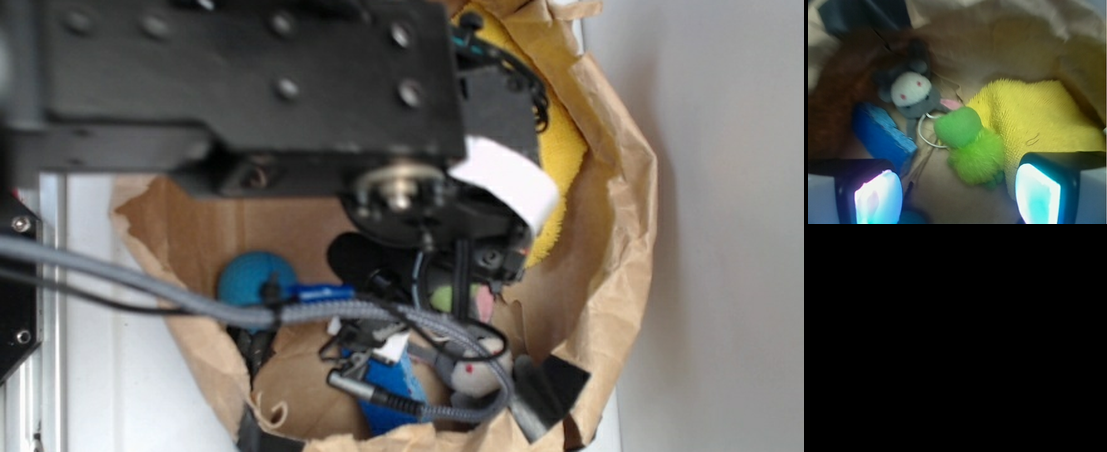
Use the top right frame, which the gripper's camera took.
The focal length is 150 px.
From the look of it, the blue block at <882, 133> is 5 inches from the camera.
As the crow flies, the blue block at <882, 133> to the yellow cloth at <1041, 121> is 5 inches.
